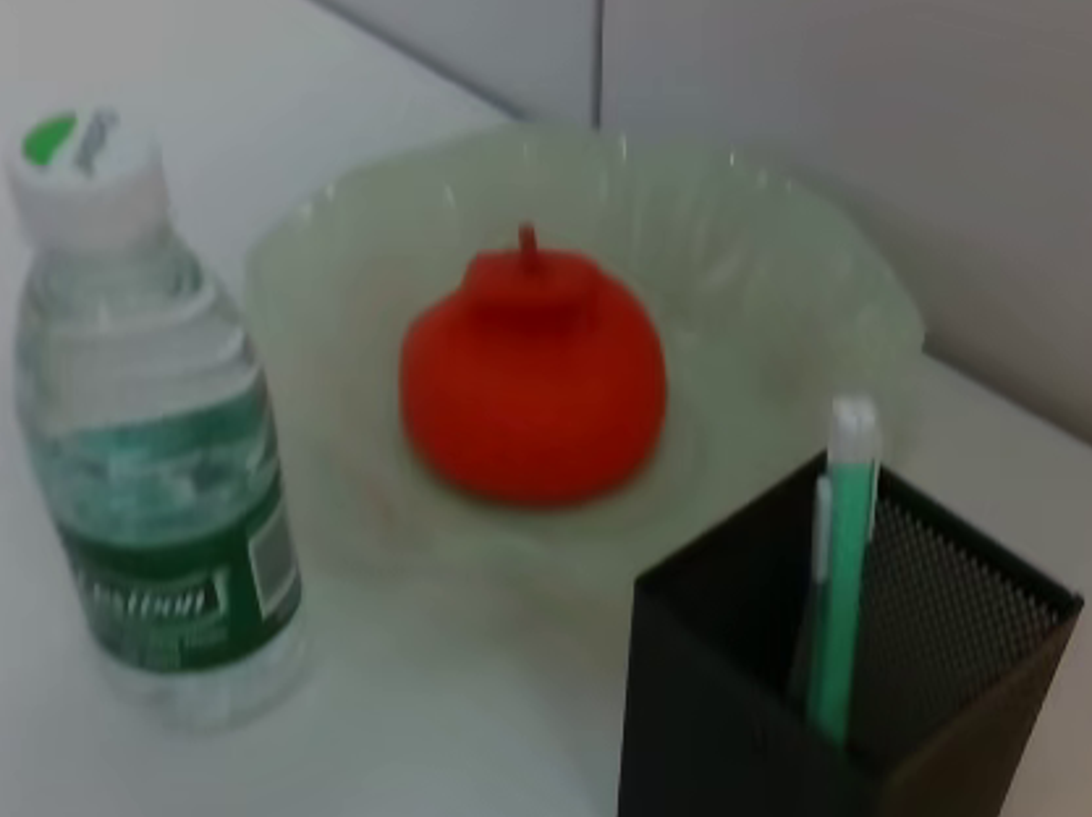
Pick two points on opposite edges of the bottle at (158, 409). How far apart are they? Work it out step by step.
Real span ≈ 5.9 cm
Edges: (24, 446), (264, 381)
Apparent span = √((264 - 24)² + (446 - 381)²) = 249 px
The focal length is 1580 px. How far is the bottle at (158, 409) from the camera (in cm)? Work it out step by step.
Distance from the camera = focal length · real span / apparent span = 1580 · 5.9 / 249 = 37.4 cm
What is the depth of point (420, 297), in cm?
55.9
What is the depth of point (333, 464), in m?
0.530
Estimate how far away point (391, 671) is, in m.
0.472
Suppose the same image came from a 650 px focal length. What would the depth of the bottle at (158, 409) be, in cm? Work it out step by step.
Distance from the camera = focal length · real span / apparent span = 650 · 5.9 / 249 = 15.4 cm
